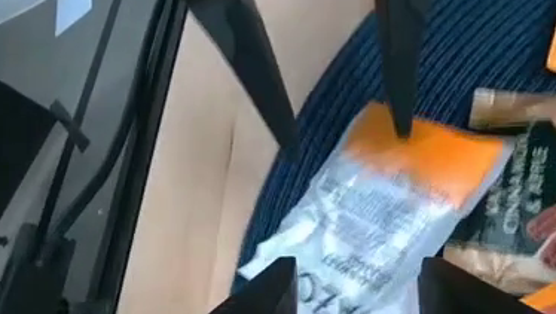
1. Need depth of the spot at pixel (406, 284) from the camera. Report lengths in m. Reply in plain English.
The depth of the spot at pixel (406, 284) is 0.137 m.
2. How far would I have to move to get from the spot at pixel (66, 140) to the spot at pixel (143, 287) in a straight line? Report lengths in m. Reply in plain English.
The Euclidean distance from the spot at pixel (66, 140) to the spot at pixel (143, 287) measures 1.877 m.
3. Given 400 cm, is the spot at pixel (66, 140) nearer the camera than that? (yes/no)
yes
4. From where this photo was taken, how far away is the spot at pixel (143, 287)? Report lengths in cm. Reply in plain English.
Measured from the camera, the spot at pixel (143, 287) is 20.6 cm away.
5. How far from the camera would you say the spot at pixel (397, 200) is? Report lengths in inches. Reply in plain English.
From the viewpoint of this photo, the spot at pixel (397, 200) is 5.9 in away.
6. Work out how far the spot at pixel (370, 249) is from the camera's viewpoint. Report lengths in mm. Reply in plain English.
In camera coordinates, the spot at pixel (370, 249) has a depth of 148 mm.
